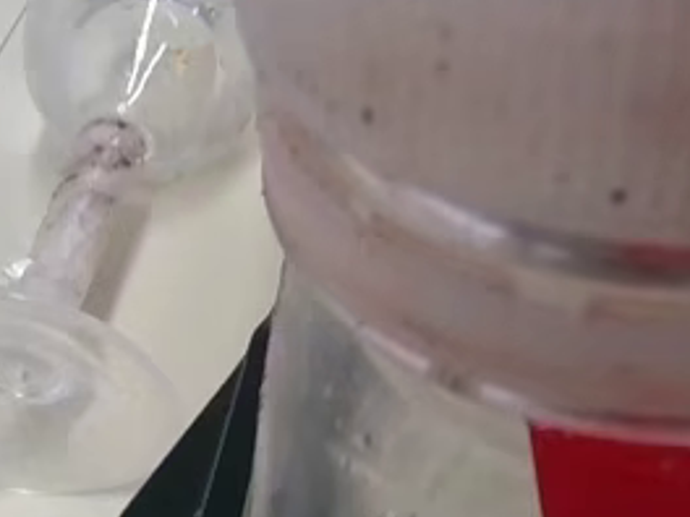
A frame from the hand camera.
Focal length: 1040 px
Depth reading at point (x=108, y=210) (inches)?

10

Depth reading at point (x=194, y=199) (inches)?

12

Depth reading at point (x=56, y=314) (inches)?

9

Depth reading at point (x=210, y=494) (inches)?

3

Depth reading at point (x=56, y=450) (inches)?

10

